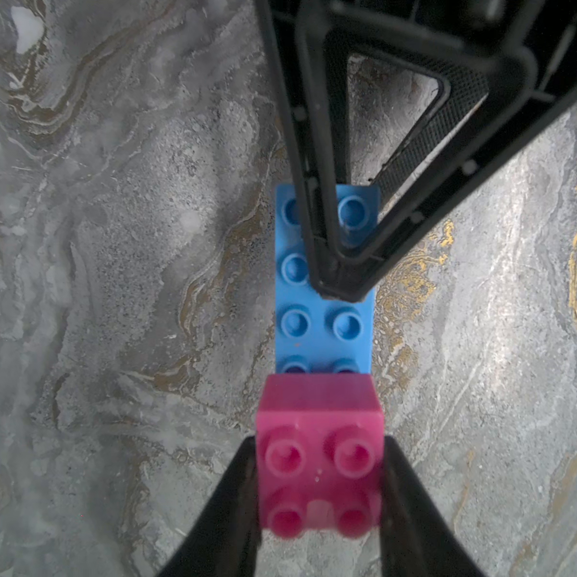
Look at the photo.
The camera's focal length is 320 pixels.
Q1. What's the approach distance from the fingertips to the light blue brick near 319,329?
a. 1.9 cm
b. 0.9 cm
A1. a

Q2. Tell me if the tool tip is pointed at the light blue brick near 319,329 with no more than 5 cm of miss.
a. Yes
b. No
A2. a

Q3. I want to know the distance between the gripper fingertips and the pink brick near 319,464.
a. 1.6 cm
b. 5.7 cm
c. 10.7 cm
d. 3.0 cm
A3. a

